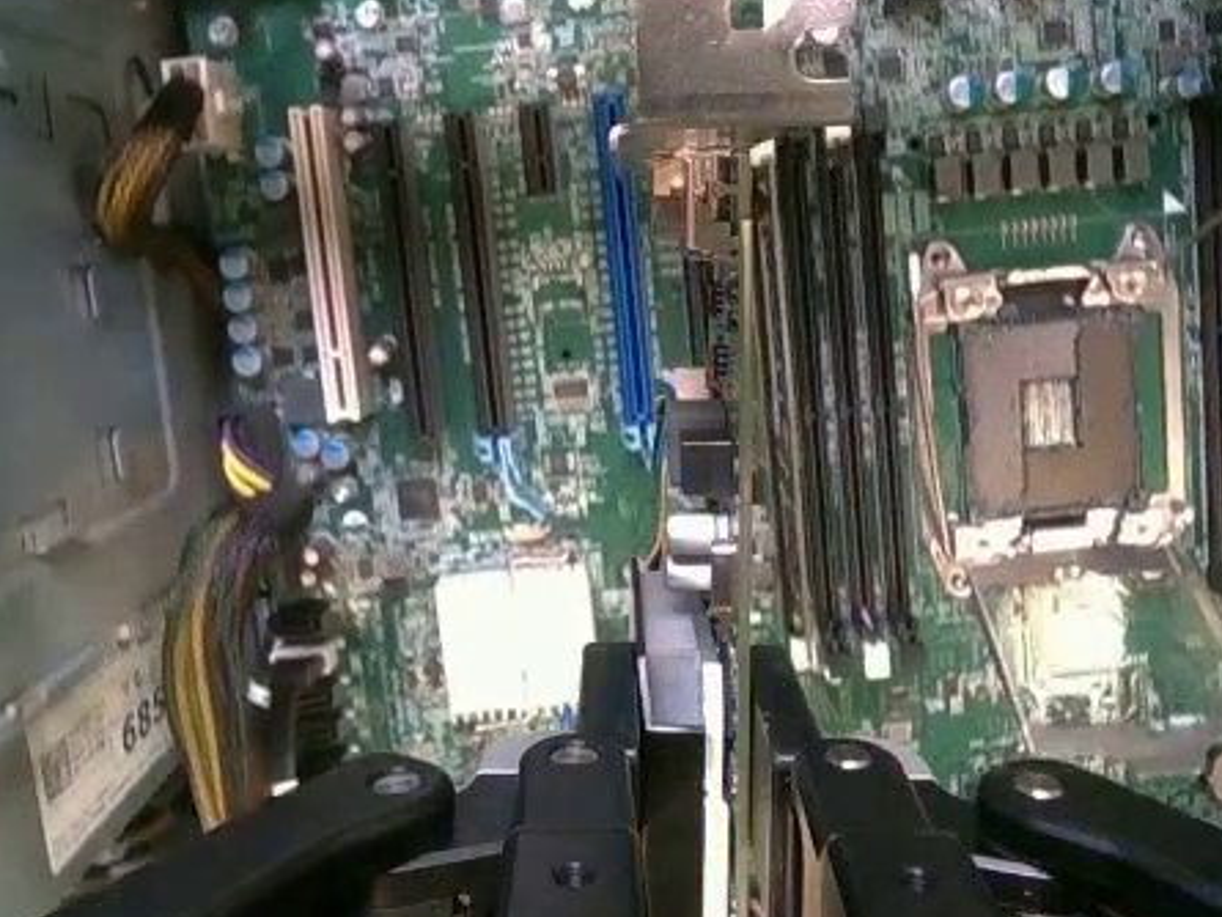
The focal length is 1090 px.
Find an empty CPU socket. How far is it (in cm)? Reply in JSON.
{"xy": [1055, 407], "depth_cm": 30.5}
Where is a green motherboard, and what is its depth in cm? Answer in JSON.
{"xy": [553, 336], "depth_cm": 30.8}
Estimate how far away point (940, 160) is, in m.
0.29
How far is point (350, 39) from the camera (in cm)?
30.0
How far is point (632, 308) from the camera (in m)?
0.30
